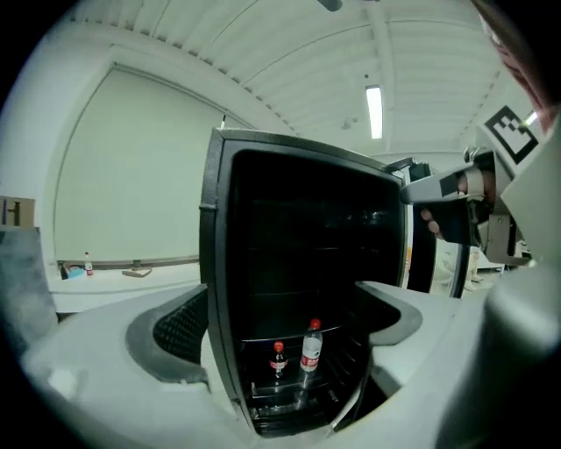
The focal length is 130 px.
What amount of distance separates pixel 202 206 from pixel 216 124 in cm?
200.2

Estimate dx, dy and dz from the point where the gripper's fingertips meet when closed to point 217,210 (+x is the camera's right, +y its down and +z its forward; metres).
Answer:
(-0.083, -0.067, 0.036)

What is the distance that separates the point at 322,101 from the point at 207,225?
2473mm

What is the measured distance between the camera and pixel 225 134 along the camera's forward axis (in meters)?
0.146

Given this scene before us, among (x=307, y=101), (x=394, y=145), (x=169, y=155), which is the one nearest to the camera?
(x=169, y=155)

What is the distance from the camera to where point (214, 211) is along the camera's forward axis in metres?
0.144

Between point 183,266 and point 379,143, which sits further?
point 379,143

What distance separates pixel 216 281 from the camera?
145 mm

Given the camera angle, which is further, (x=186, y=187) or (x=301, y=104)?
(x=301, y=104)

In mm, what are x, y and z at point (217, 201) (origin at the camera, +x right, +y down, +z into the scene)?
(-76, -24, 146)

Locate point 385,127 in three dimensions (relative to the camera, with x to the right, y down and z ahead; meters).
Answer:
(1.817, -1.665, 1.682)

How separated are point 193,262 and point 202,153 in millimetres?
1322

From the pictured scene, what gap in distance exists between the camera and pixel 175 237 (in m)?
1.197

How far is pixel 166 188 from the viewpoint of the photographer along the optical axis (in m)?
1.090

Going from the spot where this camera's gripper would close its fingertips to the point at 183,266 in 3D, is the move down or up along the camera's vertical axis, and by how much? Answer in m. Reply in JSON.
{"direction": "down", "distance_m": 0.443}

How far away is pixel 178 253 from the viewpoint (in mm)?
1222

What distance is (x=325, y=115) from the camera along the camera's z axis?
1882 mm

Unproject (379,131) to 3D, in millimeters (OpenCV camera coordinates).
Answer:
(1567, -1443, 1591)

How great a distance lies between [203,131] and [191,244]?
1400 mm

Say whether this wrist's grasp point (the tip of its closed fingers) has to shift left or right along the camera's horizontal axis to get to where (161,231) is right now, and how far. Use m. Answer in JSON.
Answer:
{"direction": "left", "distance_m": 1.241}

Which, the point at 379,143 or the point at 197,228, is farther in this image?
the point at 379,143

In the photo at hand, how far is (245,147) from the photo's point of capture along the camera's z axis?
0.151 m

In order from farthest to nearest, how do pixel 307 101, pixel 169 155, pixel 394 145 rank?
pixel 394 145 > pixel 307 101 > pixel 169 155

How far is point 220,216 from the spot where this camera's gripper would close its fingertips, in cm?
10.7

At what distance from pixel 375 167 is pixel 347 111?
98.39 inches

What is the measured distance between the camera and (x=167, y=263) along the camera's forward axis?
112.5 centimetres

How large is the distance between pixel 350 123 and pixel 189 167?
233.0 centimetres
